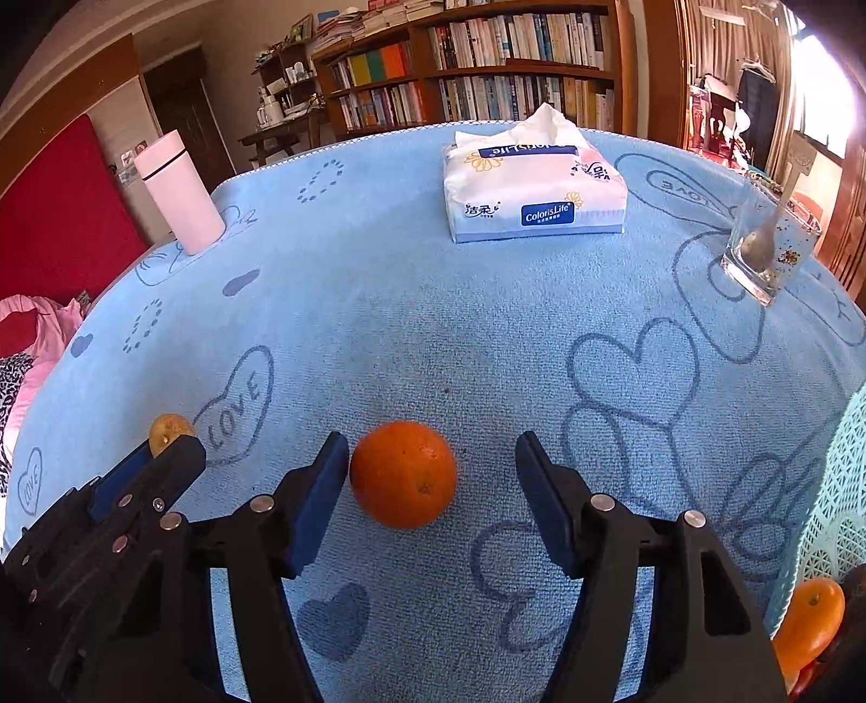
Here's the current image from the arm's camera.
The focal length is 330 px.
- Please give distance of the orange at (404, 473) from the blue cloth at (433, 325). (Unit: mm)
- 91 millimetres.
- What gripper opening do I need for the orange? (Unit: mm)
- 38 millimetres.
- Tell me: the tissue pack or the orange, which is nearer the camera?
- The orange.
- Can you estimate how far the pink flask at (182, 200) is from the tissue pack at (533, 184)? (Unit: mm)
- 371 millimetres.
